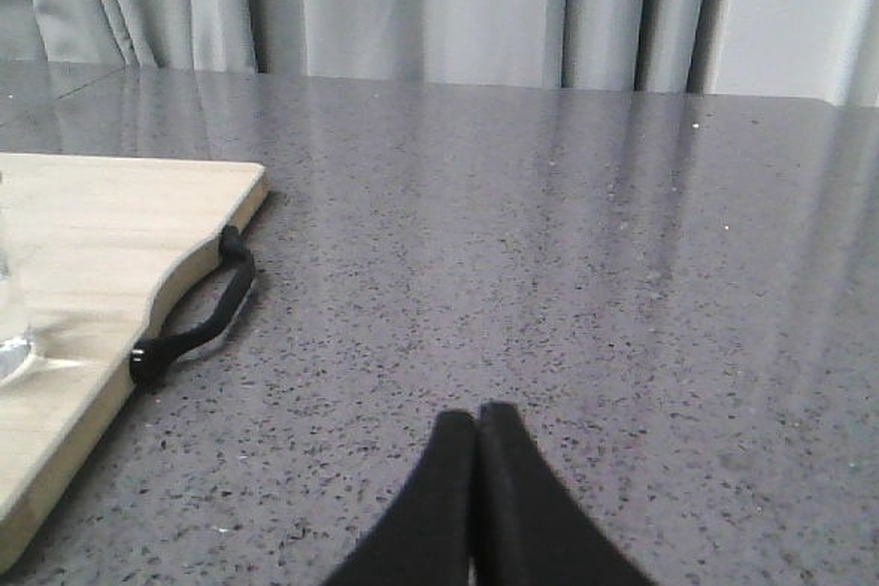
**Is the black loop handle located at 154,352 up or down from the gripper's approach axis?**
down

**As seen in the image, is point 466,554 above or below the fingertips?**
below

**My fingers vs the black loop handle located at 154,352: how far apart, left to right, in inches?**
4.4 to the left

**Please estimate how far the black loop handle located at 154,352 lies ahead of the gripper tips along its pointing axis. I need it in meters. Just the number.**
0.129

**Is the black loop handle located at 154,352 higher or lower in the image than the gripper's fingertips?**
higher

